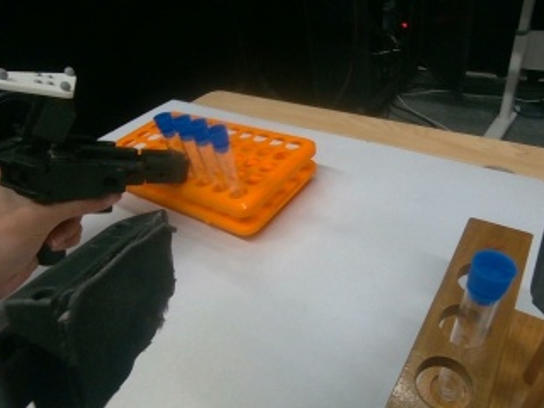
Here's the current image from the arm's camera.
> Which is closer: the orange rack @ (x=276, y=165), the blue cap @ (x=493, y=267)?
Looks like the blue cap.
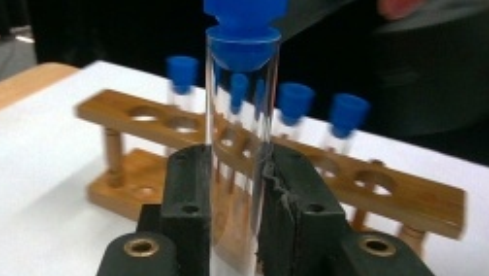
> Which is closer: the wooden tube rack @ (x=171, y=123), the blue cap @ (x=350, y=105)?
Looks like the blue cap.
